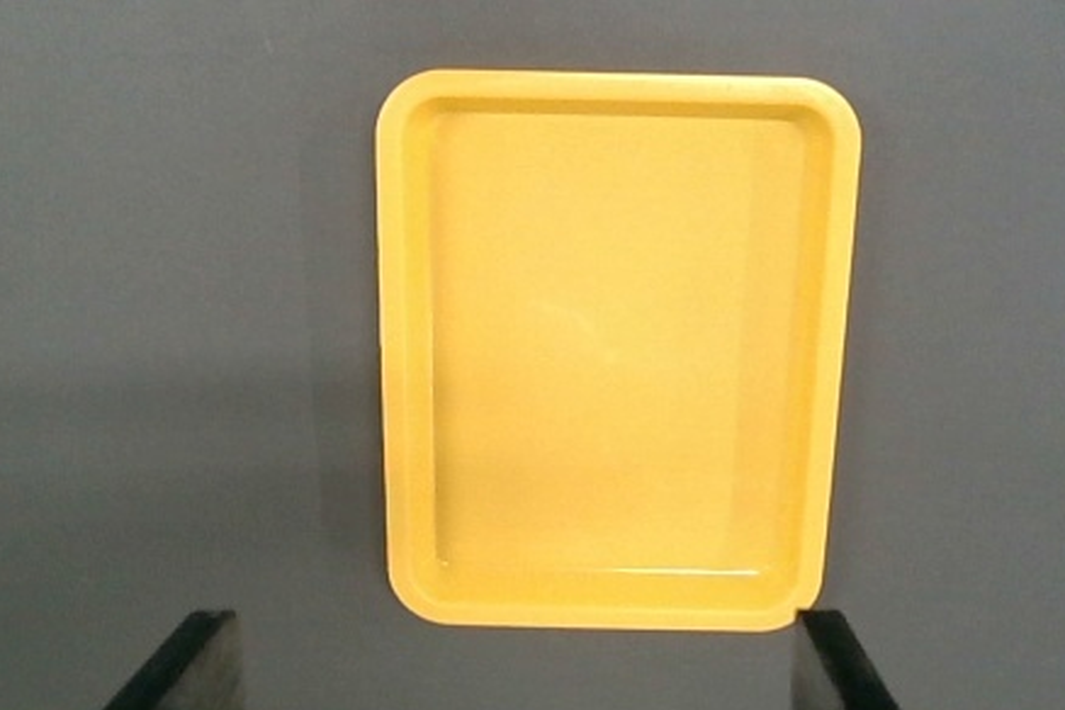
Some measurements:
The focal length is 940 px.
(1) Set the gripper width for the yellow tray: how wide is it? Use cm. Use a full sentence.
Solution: In reality, the yellow tray is 26.5 centimetres wide.
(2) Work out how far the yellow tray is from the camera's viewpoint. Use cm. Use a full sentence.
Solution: The image puts the yellow tray at a depth of 56.8 centimetres.
